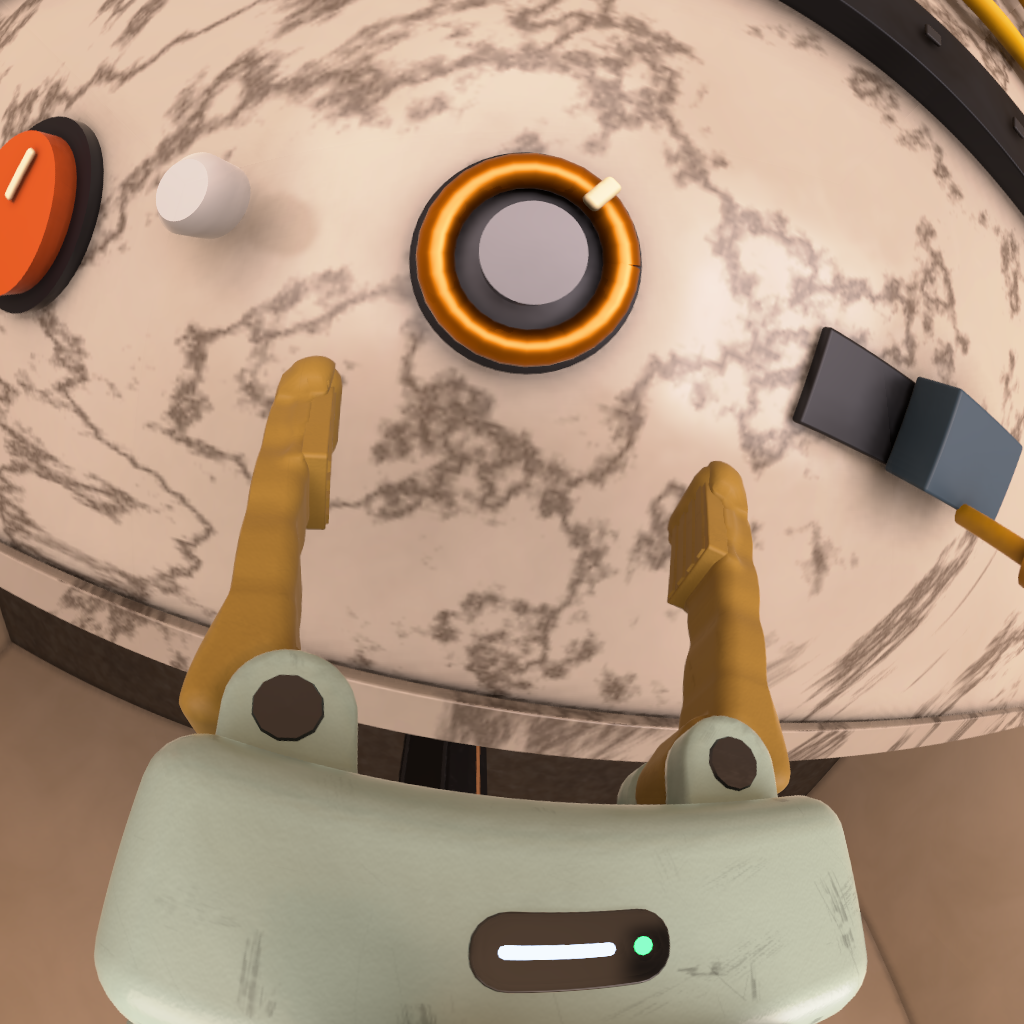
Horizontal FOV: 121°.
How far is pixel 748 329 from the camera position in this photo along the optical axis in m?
0.187

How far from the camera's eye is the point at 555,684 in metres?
0.258

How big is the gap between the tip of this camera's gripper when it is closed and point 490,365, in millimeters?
62

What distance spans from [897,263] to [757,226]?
92 mm

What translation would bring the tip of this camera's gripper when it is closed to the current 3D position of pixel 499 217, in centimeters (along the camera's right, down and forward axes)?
(-0.6, -7.8, 0.3)

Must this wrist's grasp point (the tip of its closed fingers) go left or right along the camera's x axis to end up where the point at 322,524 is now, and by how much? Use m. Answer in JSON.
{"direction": "left", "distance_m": 0.045}

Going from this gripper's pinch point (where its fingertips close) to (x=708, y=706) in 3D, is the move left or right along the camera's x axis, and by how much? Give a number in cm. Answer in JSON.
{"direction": "right", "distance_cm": 3.4}

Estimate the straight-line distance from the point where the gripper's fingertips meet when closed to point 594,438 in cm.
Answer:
7.8

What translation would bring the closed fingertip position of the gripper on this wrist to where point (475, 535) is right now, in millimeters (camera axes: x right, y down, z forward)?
(-19, 29, 85)

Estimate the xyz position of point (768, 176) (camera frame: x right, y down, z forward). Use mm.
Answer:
(114, -149, 158)

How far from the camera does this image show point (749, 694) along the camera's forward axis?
0.250 ft

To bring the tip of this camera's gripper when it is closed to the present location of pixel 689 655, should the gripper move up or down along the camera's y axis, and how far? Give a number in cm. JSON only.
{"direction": "down", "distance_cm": 5.0}

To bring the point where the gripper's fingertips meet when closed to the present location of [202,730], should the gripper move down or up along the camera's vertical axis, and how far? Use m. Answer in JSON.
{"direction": "down", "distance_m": 0.048}

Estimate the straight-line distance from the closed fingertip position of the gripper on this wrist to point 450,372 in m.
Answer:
0.073

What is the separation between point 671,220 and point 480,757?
64.8cm

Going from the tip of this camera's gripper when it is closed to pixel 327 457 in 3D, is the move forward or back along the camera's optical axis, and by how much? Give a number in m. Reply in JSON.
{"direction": "back", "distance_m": 0.042}

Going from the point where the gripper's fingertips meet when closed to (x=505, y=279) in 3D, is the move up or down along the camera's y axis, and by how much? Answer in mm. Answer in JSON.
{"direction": "up", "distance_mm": 58}

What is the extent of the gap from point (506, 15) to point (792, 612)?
0.340 m

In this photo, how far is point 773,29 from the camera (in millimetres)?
124

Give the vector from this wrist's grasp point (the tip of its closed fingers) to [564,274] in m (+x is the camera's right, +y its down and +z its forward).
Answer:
(0.015, -0.060, 0.012)
